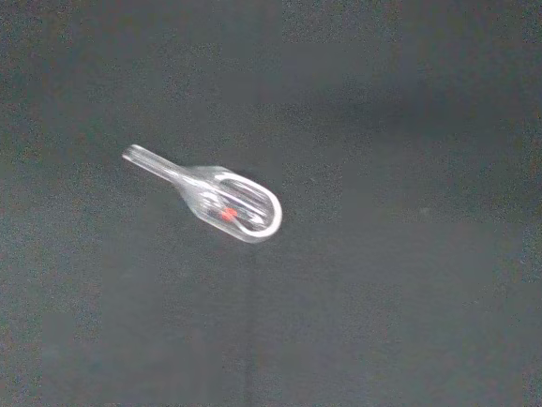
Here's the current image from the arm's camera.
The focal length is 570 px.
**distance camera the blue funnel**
There isn't a blue funnel in this view.

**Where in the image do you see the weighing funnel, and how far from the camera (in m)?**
column 221, row 199, 0.377 metres

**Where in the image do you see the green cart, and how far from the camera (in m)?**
I can't tell, because I don't see any green cart.

